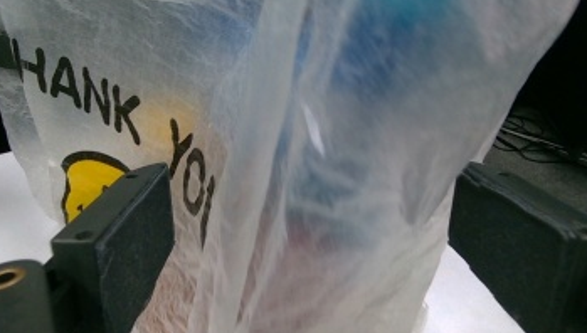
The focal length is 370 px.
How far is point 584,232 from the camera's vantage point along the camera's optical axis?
64mm

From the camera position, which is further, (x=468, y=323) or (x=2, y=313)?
(x=468, y=323)

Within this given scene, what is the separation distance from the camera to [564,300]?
0.065m

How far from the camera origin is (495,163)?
4.998 feet

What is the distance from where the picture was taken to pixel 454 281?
297 mm

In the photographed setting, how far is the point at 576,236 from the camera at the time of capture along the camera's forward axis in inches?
2.49

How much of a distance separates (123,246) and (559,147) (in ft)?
6.186

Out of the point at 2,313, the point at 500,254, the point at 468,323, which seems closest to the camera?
the point at 2,313

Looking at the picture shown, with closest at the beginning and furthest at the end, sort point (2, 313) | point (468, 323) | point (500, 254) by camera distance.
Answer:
1. point (2, 313)
2. point (500, 254)
3. point (468, 323)

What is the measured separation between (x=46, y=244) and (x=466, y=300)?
338 millimetres

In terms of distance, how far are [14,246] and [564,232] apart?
36.1 centimetres

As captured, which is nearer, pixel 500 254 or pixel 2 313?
pixel 2 313

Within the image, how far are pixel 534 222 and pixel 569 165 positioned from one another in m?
1.838

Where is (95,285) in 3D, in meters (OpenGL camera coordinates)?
(-0.034, -0.020, -0.061)

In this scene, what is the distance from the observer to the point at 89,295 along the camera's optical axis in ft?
0.203

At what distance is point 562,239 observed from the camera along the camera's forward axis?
0.210 ft

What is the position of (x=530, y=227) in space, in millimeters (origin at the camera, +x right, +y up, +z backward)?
(44, -11, -70)

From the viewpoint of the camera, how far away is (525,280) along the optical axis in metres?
0.072

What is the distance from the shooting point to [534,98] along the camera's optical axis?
1.761 metres

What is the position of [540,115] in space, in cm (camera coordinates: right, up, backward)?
(113.1, 23.6, -170.6)

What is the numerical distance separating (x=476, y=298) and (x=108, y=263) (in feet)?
0.964
